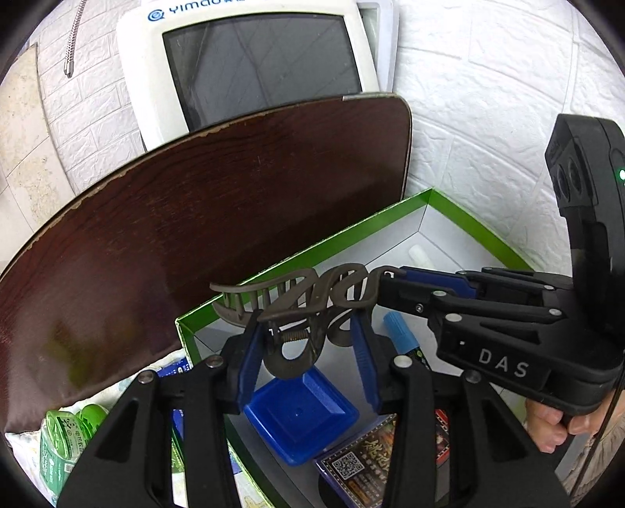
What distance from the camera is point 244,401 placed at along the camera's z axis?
6.6 cm

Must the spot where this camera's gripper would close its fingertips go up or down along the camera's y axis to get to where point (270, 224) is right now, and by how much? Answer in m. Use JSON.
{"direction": "up", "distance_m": 0.057}

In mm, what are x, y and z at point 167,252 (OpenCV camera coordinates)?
(-87, -3, 125)

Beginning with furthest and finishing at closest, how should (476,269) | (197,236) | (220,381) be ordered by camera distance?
(476,269)
(197,236)
(220,381)

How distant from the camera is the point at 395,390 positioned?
6.4 centimetres

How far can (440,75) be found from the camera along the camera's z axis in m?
0.155

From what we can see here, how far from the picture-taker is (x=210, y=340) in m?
0.168

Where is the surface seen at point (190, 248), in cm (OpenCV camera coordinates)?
(-7.6, -0.5, 13.5)

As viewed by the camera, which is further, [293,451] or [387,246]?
[387,246]

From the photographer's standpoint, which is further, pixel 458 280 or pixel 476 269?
pixel 476 269

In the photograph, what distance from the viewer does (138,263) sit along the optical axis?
115mm

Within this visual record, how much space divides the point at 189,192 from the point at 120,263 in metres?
0.060

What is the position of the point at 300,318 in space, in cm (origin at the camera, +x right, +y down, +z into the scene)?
(-0.6, 2.8, 10.7)

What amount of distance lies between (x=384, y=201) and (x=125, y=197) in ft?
0.738

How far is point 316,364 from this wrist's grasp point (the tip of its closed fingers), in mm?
77

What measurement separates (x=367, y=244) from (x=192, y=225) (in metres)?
0.152

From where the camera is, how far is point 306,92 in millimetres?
161

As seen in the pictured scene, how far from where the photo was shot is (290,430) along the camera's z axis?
0.108m

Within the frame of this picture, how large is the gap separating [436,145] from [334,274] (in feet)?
0.614

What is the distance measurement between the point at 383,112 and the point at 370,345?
17.0cm

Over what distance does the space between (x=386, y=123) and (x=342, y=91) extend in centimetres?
5.1

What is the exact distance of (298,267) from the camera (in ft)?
0.600

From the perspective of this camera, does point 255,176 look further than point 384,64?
No

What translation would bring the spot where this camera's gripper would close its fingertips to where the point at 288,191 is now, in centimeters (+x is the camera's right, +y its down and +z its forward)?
(-1.7, -7.9, 2.6)

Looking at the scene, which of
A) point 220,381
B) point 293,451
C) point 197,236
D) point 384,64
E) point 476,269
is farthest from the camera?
point 476,269

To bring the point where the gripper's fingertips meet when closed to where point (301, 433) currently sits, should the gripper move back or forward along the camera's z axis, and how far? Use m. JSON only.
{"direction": "back", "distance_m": 0.024}

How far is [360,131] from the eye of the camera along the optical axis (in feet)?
0.525
